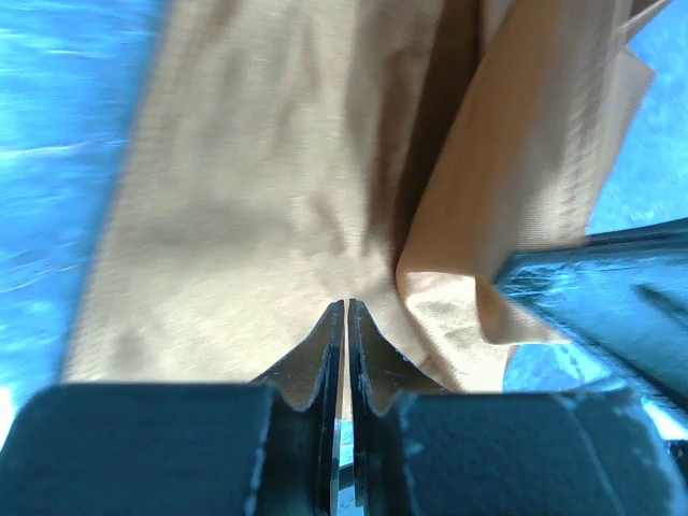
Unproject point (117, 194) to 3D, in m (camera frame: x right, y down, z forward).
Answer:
(-0.074, -0.021, 0.133)

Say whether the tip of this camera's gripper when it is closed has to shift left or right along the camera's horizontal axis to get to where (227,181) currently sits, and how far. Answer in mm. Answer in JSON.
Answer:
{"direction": "left", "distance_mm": 42}

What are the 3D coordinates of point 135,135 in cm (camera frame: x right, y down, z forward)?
(-6.6, -3.8, 12.9)

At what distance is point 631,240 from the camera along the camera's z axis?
0.12m

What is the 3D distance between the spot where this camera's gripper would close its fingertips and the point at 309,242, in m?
0.04

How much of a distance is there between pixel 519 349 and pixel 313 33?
26.9cm

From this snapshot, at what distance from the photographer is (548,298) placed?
12.5 centimetres

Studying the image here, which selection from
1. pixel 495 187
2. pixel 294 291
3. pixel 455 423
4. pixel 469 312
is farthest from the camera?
pixel 469 312

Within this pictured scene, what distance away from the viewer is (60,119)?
0.387 ft

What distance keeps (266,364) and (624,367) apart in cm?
14.2

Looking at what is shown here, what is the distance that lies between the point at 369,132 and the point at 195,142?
0.07m

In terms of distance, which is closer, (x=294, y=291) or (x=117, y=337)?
(x=117, y=337)

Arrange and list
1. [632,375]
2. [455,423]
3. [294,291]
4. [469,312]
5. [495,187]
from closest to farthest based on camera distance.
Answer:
[455,423], [632,375], [495,187], [294,291], [469,312]

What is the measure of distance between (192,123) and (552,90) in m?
0.12

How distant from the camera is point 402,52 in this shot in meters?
0.16

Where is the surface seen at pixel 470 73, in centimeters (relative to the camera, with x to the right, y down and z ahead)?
(5.3, -8.2, 18.4)

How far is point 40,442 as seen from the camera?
0.03 m

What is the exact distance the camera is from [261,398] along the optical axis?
0.04m

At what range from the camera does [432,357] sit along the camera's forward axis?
0.823 feet

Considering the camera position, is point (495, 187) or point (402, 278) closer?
point (495, 187)

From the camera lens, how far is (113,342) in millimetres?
154

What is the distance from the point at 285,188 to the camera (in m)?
0.16

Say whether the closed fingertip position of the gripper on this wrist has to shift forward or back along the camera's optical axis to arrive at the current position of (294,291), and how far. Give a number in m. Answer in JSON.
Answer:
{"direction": "forward", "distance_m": 0.037}

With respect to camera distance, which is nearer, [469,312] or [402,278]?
[402,278]

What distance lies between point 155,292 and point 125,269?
14 millimetres

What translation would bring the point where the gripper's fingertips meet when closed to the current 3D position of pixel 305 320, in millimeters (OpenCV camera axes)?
(-19, 10, 48)
